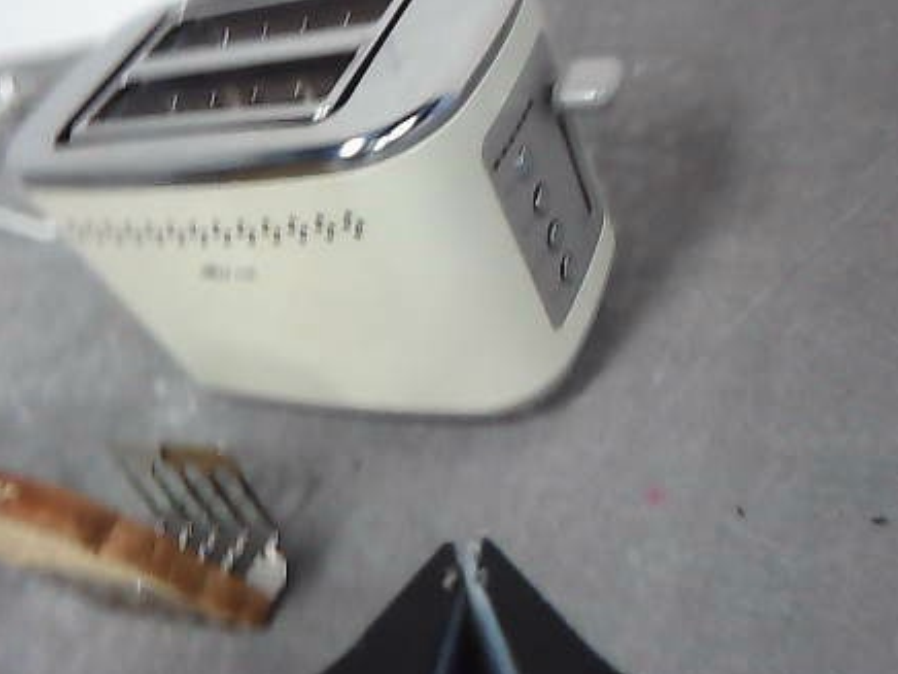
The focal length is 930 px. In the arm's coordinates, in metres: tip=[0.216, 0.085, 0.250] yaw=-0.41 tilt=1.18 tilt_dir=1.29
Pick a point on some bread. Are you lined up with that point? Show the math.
Bread: at (19, 522)
Going straight down, the gripper lands: below the picture
Offset right in the picture ≈ -0.211 m
Offset up in the picture ≈ 0.144 m
Picture right, in the arm's axes = (cos(yaw), sin(yaw)) = (cos(-0.41), sin(-0.41)) = (0.917, -0.399)
Picture up, in the arm's axes = (-sin(yaw), cos(yaw)) = (0.399, 0.917)
Move = offset right * picture right + offset up * picture up = -0.211 * (0.917, -0.399) + 0.144 * (0.399, 0.917) = (-0.136, 0.216) m
New position = tip + move = (0.216, 0.085) + (-0.136, 0.216) = (0.080, 0.301) m
Length of the move = sqrt((-0.136)^2 + 0.216^2) = 0.255 m
Lined up (within 0.02 m)? 0.255 >= 0.02, so no
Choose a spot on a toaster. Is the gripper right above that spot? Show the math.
Toaster: at (324, 178)
Going straight down, the gripper lands: below the picture
Offset right in the picture ≈ -0.077 m
Offset up in the picture ≈ 0.235 m
Picture right, in the arm's axes = (cos(yaw), sin(yaw)) = (cos(-0.41), sin(-0.41)) = (0.917, -0.399)
Picture up, in the arm's axes = (-sin(yaw), cos(yaw)) = (0.399, 0.917)
Move = offset right * picture right + offset up * picture up = -0.077 * (0.917, -0.399) + 0.235 * (0.399, 0.917) = (0.023, 0.246) m
New position = tip + move = (0.216, 0.085) + (0.023, 0.246) = (0.239, 0.331) m
Length of the move = sqrt(0.023^2 + 0.246^2) = 0.247 m
Lined up (within 0.02 m)? 0.247 >= 0.02, so no
